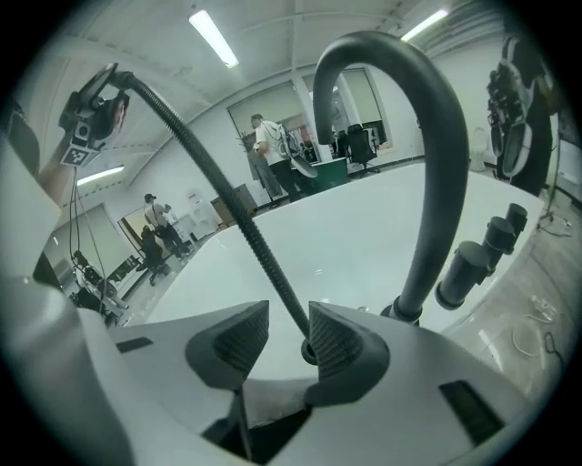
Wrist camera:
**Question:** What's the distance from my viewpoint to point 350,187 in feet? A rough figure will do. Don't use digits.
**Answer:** Two feet

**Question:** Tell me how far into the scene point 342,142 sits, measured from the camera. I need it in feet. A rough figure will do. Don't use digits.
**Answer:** Nine feet

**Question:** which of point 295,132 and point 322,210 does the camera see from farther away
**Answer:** Point 295,132

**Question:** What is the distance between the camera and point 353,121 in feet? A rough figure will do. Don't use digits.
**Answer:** Eight feet

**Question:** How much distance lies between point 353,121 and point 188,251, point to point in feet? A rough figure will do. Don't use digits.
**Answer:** Fifteen feet

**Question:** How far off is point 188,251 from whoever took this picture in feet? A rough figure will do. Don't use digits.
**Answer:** Eight feet

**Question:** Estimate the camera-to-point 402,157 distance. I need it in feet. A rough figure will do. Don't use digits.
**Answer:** Eight feet

